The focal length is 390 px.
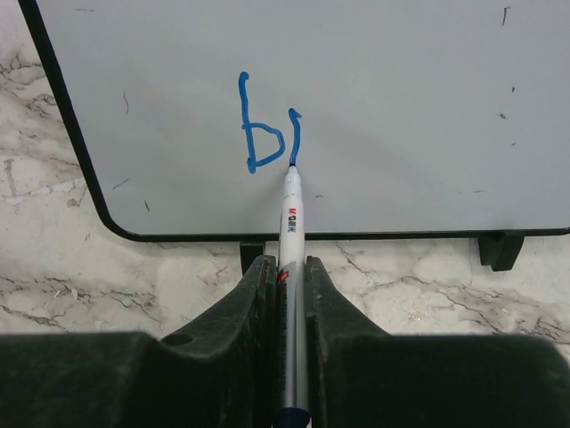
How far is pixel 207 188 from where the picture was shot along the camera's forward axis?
0.206m

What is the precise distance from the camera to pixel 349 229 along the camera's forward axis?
0.227m

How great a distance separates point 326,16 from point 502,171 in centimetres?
12.6

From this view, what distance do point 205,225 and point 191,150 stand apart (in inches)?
1.88

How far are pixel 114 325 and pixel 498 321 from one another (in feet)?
0.797

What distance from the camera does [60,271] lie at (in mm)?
239

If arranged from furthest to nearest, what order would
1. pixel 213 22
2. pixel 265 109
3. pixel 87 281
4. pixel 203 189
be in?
pixel 87 281 > pixel 203 189 > pixel 265 109 > pixel 213 22

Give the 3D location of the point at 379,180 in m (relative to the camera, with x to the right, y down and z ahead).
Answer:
(0.051, -0.018, 0.206)

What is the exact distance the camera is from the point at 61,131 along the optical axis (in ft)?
0.868

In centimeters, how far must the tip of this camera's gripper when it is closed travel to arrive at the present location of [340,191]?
7.4

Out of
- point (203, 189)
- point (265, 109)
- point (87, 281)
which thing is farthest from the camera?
point (87, 281)

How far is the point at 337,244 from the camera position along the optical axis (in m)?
0.255

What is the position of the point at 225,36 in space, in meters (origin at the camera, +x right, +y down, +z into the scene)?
(-0.024, -0.072, 0.158)

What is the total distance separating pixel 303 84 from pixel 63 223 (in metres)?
0.176

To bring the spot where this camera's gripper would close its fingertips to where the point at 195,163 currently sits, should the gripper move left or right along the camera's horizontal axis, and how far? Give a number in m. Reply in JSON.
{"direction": "left", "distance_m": 0.048}

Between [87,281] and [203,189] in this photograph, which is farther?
[87,281]

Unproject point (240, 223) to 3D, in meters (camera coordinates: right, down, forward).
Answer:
(-0.025, 0.005, 0.221)

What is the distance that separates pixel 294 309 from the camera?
0.310 ft

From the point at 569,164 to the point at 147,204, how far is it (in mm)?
230

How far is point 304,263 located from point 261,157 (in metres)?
0.077

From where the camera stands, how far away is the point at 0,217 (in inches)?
9.69

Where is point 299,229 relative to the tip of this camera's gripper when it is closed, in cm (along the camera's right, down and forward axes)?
(0.3, -1.4, 0.6)

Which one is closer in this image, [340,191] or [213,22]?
[213,22]

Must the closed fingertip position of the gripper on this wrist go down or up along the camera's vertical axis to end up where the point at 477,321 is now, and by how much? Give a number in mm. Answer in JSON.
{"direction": "down", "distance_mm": 51}

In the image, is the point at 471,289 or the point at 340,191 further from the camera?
the point at 471,289

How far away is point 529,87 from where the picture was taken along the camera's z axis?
0.174m

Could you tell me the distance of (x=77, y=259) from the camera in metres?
0.242
